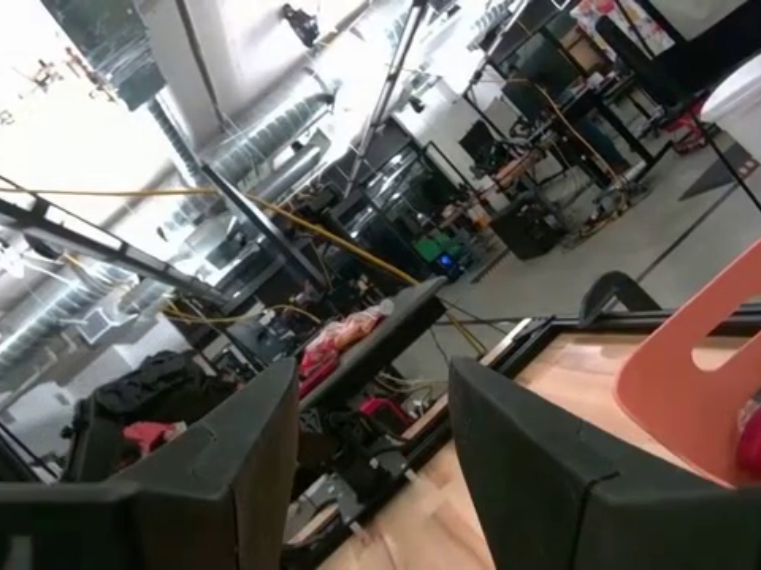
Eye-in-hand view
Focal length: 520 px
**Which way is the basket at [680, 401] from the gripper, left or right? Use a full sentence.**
For alignment with the basket, the direction of travel is right.

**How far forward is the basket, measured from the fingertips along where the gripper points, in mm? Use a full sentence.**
Only counting the approach direction, the basket is forward of the fingertip plane by 166 millimeters.

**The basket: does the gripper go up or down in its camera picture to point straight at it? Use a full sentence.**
Going by the hand-eye camera, the hand must shift toward the basket down.

